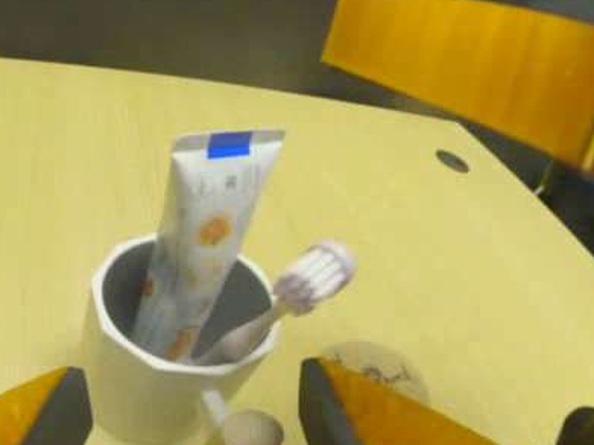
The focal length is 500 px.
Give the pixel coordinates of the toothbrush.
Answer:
(293, 289)

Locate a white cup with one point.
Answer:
[145,368]

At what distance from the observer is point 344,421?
0.12m

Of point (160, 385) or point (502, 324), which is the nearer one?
point (160, 385)

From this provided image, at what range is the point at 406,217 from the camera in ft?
1.87

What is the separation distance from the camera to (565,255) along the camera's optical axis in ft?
2.14

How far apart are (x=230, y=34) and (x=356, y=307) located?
0.48 meters

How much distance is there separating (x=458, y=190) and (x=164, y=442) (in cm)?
56.4

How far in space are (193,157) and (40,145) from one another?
0.35 m

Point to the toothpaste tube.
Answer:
[208, 220]

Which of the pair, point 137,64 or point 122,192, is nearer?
point 122,192

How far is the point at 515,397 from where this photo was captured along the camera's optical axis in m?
0.40

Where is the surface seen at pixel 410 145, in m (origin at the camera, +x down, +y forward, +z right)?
(-0.136, 0.762, 0.187)

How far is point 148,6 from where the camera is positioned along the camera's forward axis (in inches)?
22.96

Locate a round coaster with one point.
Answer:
(371,365)

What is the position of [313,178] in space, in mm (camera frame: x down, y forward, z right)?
(-57, 564, 20)

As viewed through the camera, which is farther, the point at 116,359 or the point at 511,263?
the point at 511,263

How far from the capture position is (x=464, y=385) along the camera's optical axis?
1.277ft

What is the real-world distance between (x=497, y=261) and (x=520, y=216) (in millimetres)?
180

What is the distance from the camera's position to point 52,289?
31.0cm

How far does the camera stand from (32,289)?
11.92 inches
